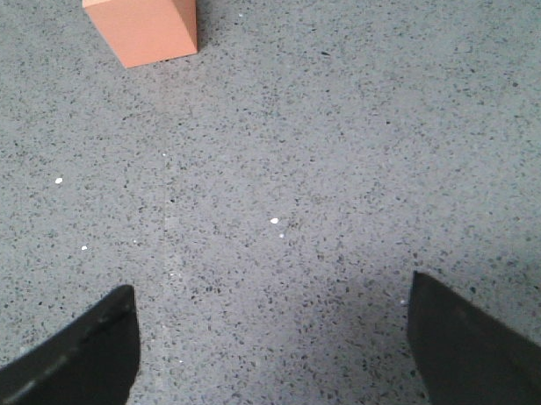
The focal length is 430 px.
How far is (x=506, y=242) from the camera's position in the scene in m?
0.242

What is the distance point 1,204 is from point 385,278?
0.267 m

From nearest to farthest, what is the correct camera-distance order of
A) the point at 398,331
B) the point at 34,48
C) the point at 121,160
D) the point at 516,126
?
the point at 398,331 → the point at 516,126 → the point at 121,160 → the point at 34,48

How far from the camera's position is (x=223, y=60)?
0.328 m

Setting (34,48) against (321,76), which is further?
(34,48)

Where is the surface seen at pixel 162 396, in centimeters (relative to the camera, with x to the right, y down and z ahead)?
(-5.9, 10.6, 24.0)

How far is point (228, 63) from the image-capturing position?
0.326 m

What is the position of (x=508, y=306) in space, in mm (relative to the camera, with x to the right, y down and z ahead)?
(124, 54, 229)

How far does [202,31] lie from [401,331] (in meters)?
0.264

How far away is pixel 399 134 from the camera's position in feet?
0.912

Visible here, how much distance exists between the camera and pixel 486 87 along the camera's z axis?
0.281 meters

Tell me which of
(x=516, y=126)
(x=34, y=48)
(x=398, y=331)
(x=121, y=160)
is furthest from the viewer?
(x=34, y=48)

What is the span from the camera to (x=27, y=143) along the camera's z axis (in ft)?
1.073

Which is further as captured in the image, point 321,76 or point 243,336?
point 321,76

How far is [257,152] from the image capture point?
29.0 centimetres

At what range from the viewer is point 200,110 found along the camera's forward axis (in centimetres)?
31.3

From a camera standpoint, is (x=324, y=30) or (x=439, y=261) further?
(x=324, y=30)

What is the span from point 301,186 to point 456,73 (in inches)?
5.06

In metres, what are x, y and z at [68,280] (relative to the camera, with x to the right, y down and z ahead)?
(-0.129, 0.050, 0.276)

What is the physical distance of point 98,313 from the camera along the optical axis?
96 mm

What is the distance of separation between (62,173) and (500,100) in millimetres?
299

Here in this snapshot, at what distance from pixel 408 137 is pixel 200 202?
140 mm

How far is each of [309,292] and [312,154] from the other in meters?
0.090
